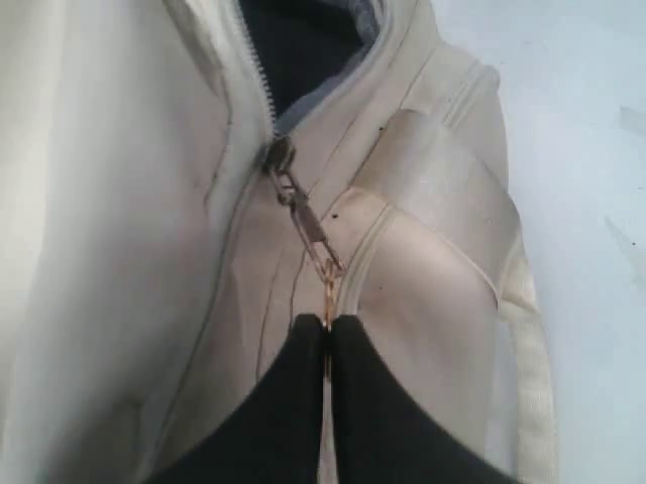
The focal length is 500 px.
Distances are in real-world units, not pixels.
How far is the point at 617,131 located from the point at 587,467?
227 mm

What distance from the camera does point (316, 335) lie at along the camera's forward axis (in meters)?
0.103

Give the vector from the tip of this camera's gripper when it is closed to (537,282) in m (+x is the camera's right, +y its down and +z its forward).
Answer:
(0.127, 0.006, 0.179)

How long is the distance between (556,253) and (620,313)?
1.87 inches

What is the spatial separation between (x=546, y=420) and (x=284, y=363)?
0.220 meters

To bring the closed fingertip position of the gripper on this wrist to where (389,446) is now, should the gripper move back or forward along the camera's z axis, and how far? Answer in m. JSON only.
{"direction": "back", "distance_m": 0.053}

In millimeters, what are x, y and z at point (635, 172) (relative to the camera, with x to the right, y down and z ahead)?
(213, -32, 340)

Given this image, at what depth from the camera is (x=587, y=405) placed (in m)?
0.269

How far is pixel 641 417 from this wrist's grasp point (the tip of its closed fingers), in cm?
23.8

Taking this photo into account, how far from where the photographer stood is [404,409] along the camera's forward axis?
7.7cm

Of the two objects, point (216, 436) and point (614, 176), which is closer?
point (216, 436)

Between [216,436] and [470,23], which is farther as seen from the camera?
[470,23]

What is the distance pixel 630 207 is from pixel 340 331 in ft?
0.983

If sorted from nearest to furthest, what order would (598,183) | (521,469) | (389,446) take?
1. (389,446)
2. (521,469)
3. (598,183)

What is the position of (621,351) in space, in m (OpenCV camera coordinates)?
(0.170, 0.075, 0.284)

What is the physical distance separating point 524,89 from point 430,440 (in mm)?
353

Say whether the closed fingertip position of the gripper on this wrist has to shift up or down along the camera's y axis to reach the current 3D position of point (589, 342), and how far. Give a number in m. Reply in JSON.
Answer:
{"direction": "down", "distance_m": 0.038}

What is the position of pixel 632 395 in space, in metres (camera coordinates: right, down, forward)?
(0.169, 0.096, 0.274)

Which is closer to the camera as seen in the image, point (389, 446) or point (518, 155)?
point (389, 446)

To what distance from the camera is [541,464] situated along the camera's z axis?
0.250m

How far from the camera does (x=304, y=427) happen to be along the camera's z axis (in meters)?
0.072

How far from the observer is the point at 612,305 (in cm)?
29.6

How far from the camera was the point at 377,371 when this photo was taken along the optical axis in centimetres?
8.9

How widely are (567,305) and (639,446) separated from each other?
3.12 inches

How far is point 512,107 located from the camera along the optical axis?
361mm

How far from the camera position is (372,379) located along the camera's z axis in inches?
3.39

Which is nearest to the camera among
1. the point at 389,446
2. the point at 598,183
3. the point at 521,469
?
the point at 389,446
